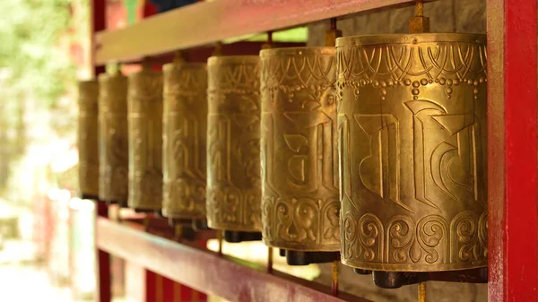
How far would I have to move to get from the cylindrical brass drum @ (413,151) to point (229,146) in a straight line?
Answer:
That's roughly 0.74 m.
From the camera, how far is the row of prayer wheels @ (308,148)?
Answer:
The camera is 3.05 m from the row of prayer wheels @ (308,148).
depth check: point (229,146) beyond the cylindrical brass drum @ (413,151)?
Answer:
Yes
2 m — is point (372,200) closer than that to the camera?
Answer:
No
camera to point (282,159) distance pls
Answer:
Close to 3.08 m.
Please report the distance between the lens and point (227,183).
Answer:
Roughly 3.39 m from the viewpoint.
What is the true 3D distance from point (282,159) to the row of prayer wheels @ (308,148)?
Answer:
They're about 0.06 m apart.
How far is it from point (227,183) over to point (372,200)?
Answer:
Around 0.67 m.
